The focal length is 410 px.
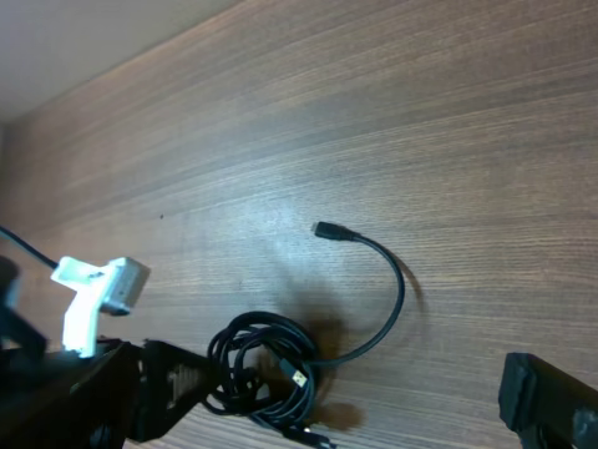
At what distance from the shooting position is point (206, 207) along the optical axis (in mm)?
511

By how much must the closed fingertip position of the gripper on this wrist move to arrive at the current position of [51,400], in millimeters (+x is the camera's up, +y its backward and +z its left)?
(5, 25, 47)

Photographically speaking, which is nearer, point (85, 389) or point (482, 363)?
point (85, 389)

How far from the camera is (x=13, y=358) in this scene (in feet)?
0.892

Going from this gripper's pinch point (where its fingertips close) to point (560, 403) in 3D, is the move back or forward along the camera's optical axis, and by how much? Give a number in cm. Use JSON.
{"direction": "back", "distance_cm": 2.3}

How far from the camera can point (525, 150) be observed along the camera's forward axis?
0.310 meters

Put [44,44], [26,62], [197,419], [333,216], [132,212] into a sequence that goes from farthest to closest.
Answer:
[26,62], [44,44], [132,212], [197,419], [333,216]

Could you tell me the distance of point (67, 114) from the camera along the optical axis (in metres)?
0.776

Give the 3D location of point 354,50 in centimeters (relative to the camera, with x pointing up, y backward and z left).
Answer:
(18.4, -42.4, -5.9)

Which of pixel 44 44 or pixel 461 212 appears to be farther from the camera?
pixel 44 44

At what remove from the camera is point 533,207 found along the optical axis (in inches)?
11.78

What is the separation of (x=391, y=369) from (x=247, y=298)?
0.582 feet

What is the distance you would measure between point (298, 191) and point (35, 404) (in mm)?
373

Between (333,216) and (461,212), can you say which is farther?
(333,216)

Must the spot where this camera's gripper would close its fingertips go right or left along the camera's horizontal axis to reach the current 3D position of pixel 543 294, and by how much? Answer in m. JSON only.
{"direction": "right", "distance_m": 0.175}

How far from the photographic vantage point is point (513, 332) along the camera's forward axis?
0.960ft

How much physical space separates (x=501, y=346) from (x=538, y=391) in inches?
9.76

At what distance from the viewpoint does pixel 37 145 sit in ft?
2.704

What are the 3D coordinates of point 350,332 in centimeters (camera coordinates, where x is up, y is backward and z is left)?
(-9.9, -37.0, -4.8)

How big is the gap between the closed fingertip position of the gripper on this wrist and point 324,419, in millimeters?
311

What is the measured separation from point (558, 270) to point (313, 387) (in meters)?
0.224

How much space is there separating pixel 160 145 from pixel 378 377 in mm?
438

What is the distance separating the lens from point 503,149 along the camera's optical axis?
0.319 m

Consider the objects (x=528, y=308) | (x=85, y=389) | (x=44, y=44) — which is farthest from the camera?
(x=44, y=44)

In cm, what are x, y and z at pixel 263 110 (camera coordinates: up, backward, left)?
(13.6, -48.5, 4.1)

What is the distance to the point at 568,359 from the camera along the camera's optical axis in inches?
10.62

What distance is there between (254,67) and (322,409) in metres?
0.397
